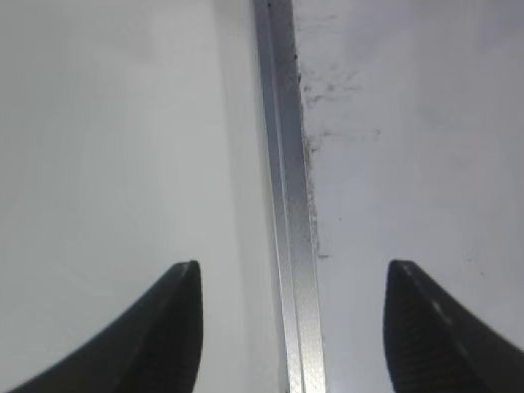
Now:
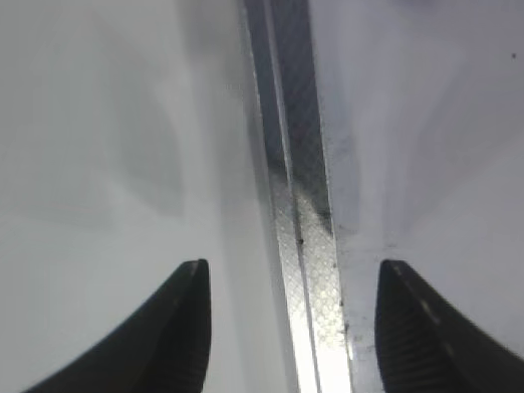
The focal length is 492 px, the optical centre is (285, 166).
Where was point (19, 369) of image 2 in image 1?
[74, 99]
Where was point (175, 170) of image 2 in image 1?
out of view
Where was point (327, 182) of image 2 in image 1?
out of view
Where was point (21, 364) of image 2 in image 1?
[76, 96]
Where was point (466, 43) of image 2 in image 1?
out of view
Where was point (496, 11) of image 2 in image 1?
out of view
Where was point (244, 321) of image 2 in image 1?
[231, 83]
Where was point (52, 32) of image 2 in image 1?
out of view
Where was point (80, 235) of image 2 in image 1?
[126, 3]
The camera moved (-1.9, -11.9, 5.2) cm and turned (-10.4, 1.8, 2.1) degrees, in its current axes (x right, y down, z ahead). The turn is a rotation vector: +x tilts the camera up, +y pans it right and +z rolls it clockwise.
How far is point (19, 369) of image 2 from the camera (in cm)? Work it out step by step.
In image 1: (74, 99)
Lens distortion: small
Corrected for the turn = (74, 99) rotated by (10.4, -1.8, -2.1) degrees = (42, 12)
Shift in y = 12 − 369 = -357 px
Pixels from centre = 12 − 166 = -154 px
Depth = (focal length × move down − pixels from centre × move ahead) ÷ shift = (492 × (-11.9) − (-154) × 5.2) ÷ (-357) = (-5854.8 − (-800.8)) ÷ (-357) = -5054 ÷ (-357) = 14.2 cm
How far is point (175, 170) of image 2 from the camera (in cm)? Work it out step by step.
In image 1: out of view, so can't triangulate
Estimated depth ≈ 13.4 cm
